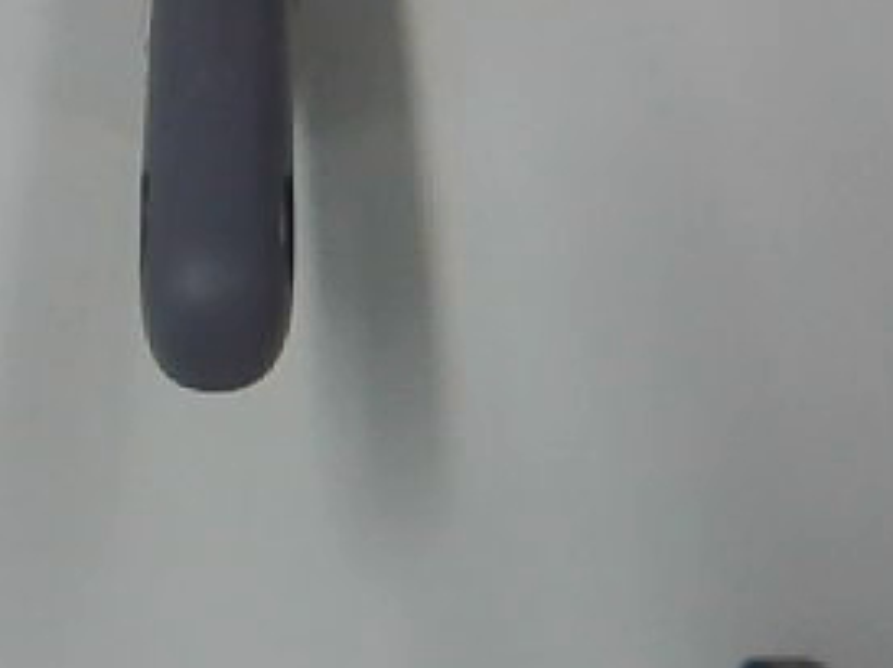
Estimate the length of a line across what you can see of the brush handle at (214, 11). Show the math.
Real size ≈ 2.5 cm
Edges: (151, 11), (285, 11)
Size in pixels = 285 - 151 = 134 px
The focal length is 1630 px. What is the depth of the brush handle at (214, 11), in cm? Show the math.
Depth = focal length * real size / size in pixels = 1630 * 2.5 / 134 = 30.4 cm
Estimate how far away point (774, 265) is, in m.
0.424
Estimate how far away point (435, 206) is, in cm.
43.2
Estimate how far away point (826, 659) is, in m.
0.378
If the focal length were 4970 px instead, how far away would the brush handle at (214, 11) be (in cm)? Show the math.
Depth = focal length * real size / size in pixels = 4970 * 2.5 / 134 = 92.7 cm
